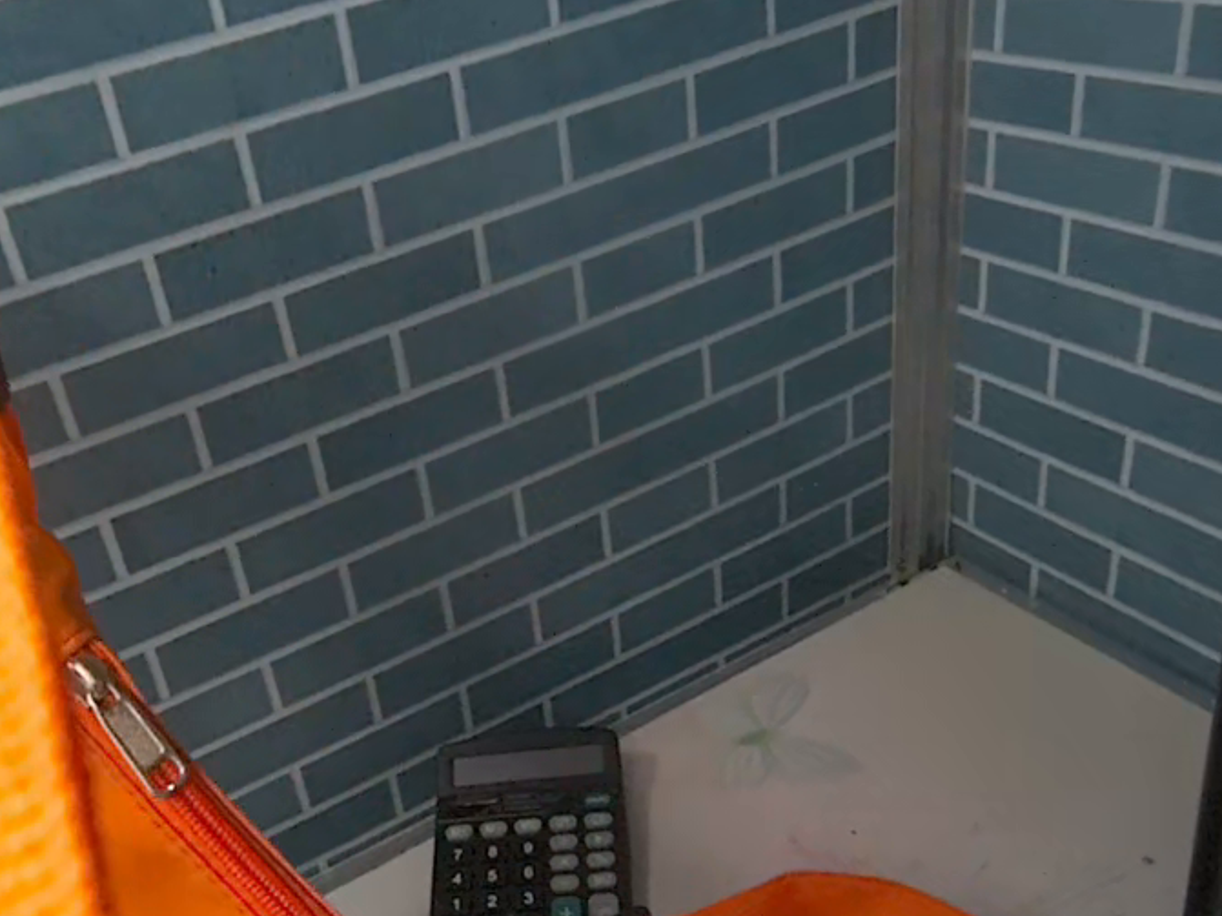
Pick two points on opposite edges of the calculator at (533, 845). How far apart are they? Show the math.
Real size ~ 11.7 cm
Endpoints: (436, 845), (629, 845)
Size in the image = 629 - 436 = 193 px
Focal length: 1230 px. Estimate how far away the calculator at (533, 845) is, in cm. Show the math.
Distance from the camera = focal length * real size / size in the image = 1230 * 11.7 / 193 = 74.6 cm
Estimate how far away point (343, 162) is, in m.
0.654
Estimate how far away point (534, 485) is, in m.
0.798
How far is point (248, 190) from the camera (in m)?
0.637
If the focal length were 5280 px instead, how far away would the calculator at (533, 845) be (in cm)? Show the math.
Distance from the camera = focal length * real size / size in the image = 5280 * 11.7 / 193 = 320.1 cm
